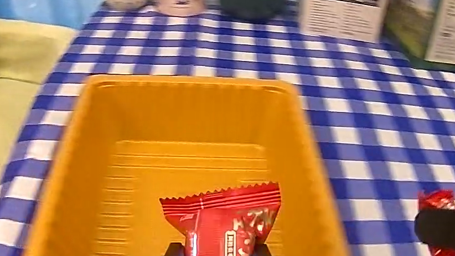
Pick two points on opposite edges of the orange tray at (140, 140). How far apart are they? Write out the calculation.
Actual size ≈ 22.1 cm
Edge pixels: (45, 182), (327, 179)
Apparent size = sqrt((327 - 45)^2 + (182 - 179)^2) = 282 px
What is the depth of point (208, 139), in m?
0.437
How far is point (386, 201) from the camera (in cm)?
39.4
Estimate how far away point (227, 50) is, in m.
0.597
